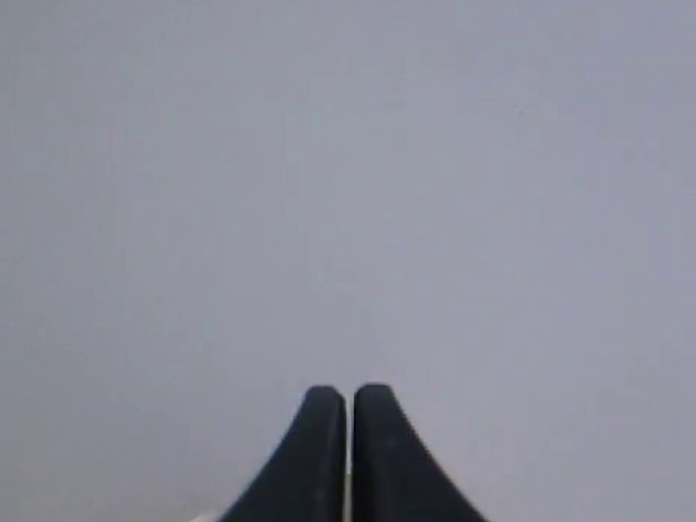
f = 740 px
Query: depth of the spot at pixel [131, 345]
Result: roughly 677 mm
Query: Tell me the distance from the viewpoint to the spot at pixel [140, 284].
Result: roughly 671 mm
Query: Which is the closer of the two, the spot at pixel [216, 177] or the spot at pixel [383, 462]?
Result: the spot at pixel [383, 462]
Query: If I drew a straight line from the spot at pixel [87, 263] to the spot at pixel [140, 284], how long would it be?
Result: roughly 50 mm
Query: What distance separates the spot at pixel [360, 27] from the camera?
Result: roughly 639 mm
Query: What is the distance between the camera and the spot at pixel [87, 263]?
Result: roughly 670 mm
